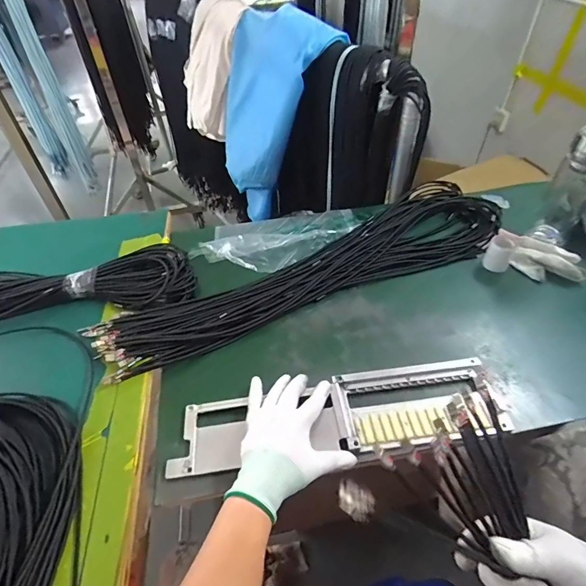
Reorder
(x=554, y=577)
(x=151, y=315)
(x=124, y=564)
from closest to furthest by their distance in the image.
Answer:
(x=554, y=577) < (x=124, y=564) < (x=151, y=315)

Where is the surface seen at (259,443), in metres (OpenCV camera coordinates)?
(-0.037, 0.166, 0.414)

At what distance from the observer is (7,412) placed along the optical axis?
0.441m

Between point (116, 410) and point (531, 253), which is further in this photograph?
point (531, 253)

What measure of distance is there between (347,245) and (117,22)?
1.704 meters

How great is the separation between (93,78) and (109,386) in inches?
58.69

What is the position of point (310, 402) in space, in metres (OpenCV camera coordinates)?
(0.021, 0.135, 0.461)

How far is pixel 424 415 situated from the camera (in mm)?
473

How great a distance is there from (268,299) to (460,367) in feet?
0.978

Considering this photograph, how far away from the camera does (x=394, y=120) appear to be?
2.268 feet

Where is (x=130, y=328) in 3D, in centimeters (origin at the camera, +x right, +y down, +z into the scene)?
(-23.7, 5.1, 54.4)

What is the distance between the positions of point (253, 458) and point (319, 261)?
14.14 inches

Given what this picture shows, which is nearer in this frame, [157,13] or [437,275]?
[437,275]

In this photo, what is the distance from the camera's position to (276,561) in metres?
0.973

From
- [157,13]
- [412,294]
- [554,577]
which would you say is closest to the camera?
[554,577]

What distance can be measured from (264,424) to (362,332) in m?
0.219

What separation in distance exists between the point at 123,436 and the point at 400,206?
66.5cm

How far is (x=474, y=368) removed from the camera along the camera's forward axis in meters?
0.511

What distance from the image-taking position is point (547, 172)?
1.476m

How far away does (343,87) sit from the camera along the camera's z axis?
736mm

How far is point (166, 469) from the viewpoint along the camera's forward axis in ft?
1.433

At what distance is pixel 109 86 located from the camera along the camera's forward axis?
4.921ft

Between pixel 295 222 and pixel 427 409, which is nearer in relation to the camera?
pixel 427 409
